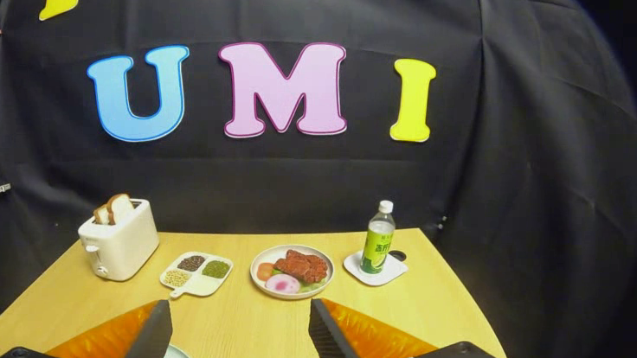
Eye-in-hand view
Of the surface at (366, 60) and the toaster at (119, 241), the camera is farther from the surface at (366, 60).
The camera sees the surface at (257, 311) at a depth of 20.9 inches.
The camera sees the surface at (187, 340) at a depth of 16.6 inches.
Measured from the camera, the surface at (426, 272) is 26.5 inches away.
